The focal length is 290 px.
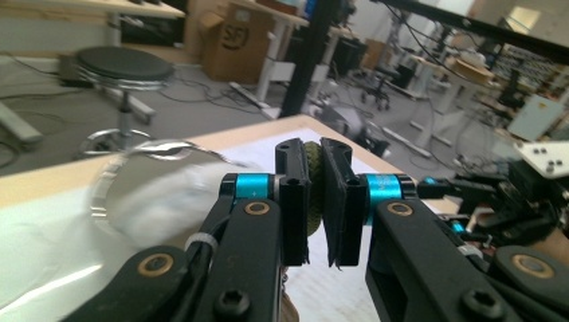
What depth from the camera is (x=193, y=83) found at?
2.420 metres

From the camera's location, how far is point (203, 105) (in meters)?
2.146

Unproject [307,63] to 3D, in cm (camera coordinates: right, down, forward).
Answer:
(11.3, -47.5, 142.0)

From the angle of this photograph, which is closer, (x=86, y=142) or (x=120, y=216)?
(x=120, y=216)

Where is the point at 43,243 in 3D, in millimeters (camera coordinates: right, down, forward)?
(-227, 78, 272)

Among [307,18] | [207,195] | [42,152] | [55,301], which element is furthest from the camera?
[307,18]

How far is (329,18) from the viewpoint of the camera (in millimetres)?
1324

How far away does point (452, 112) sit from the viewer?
2.630m

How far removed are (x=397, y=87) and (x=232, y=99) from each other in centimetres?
277.8

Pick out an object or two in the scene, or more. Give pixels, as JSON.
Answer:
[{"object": "olive-green cord", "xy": [312, 176]}]

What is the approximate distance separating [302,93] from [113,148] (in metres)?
0.947

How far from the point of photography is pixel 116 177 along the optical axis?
0.766 feet

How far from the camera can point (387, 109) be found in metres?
3.522

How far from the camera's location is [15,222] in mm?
284

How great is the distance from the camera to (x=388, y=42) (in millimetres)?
3988

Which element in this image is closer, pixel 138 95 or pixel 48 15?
pixel 48 15

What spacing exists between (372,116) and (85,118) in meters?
2.589

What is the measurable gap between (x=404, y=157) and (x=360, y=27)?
7.368ft
